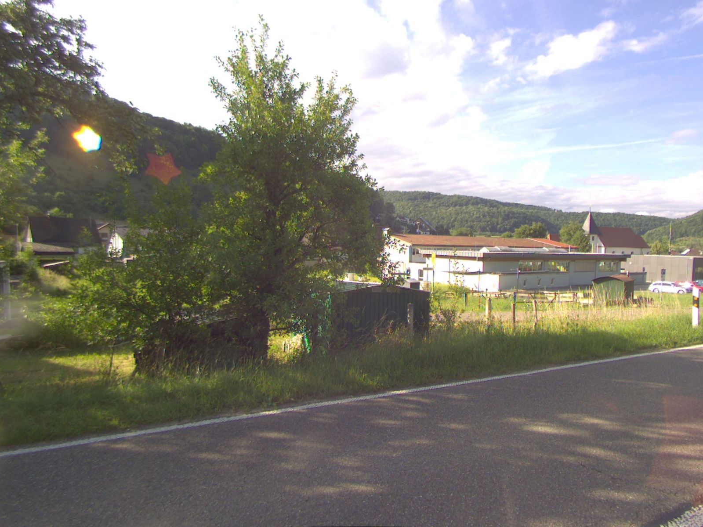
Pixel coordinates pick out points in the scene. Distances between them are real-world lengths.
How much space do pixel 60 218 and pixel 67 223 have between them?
1653mm

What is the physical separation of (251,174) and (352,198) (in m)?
1.67

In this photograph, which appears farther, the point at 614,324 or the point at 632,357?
the point at 614,324

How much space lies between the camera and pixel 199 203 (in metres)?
6.83

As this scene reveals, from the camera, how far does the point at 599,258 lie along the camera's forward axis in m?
69.7

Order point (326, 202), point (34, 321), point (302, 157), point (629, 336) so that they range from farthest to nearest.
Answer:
point (34, 321) → point (629, 336) → point (326, 202) → point (302, 157)

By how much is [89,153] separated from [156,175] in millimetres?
2766

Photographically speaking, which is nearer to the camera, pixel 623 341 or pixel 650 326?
pixel 623 341

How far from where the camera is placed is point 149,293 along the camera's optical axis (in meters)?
7.07

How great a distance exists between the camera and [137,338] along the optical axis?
6264mm

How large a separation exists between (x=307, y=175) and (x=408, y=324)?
3.69m

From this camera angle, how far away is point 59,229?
77.3 m

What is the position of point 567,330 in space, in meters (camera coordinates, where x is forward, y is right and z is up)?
(8.08, 4.08, -1.22)

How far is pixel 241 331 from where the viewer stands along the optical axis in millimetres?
6465

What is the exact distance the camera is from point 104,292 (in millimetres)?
6480

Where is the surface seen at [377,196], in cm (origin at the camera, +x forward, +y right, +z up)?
(790, 48, 117)

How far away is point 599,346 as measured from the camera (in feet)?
25.0

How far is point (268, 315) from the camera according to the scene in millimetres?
5827

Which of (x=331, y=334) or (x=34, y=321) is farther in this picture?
(x=34, y=321)

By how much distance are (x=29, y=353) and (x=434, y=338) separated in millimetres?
11002

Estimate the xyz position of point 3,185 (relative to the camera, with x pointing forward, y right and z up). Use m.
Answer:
(10.22, -8.04, 1.74)

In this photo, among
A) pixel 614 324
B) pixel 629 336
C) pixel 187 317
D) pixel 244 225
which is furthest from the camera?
pixel 614 324

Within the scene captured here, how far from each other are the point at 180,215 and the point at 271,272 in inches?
62.5
